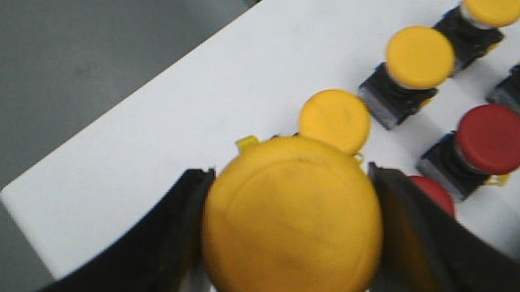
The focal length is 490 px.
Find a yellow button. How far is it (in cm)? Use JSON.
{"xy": [293, 220], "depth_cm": 10.1}
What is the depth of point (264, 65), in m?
0.349
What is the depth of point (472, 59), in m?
0.329
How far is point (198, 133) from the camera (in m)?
0.328
